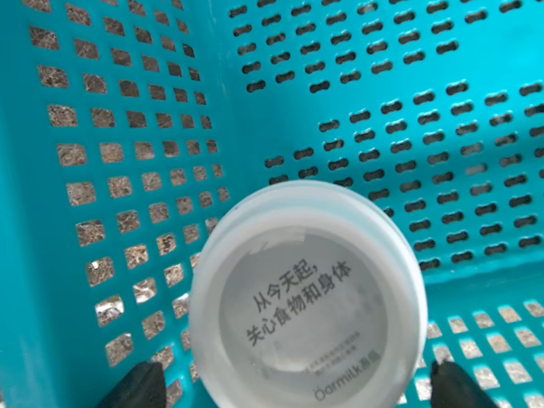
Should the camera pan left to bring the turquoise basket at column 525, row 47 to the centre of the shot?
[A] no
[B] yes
A

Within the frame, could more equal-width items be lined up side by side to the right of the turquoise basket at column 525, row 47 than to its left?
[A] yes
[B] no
B

